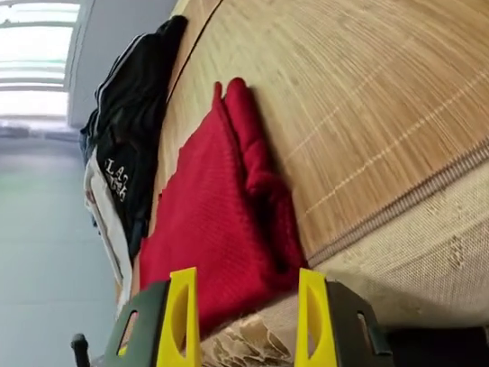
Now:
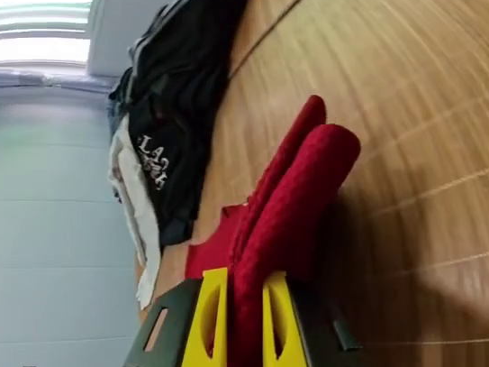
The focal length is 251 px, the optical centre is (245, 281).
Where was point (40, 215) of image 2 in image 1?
[29, 254]
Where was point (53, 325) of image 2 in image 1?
[43, 357]
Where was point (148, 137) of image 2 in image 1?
[111, 160]
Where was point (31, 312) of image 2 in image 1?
[23, 345]
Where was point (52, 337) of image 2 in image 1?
out of view
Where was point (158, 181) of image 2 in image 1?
[121, 194]
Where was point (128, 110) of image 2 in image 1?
[96, 142]
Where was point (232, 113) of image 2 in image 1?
[168, 128]
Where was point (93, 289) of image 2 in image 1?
[80, 322]
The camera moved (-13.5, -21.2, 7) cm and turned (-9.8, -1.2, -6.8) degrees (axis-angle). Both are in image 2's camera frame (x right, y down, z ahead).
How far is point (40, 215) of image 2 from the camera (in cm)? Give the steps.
Same point in image 1: (29, 254)
Lens distortion: too large to triangulate
Depth by eye ≈ 166.6 cm
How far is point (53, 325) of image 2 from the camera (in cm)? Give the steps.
Same point in image 1: (43, 357)
Lens distortion: too large to triangulate
Depth by eye ≈ 164.4 cm
